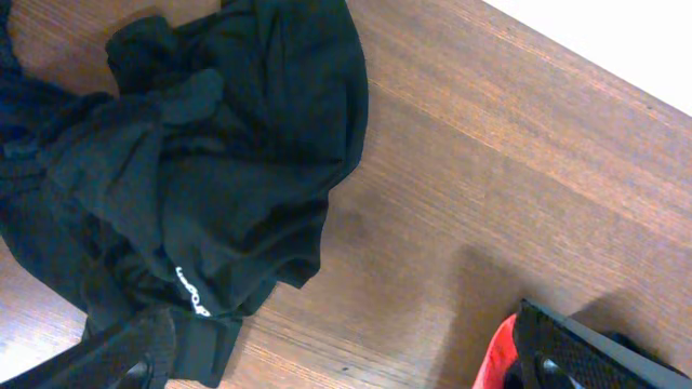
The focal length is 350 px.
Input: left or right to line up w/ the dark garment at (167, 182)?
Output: left
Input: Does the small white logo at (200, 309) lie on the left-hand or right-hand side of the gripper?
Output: left
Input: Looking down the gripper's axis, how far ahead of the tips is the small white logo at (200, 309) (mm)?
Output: about 135mm
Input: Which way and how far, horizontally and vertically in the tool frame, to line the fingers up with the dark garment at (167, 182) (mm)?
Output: 123mm left, then 25mm down
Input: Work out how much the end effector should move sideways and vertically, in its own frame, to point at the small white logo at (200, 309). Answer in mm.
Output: 114mm left, then 129mm down
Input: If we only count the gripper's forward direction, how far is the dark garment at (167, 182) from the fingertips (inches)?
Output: about 5.8in
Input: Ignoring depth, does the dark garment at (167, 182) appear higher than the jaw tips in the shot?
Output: yes
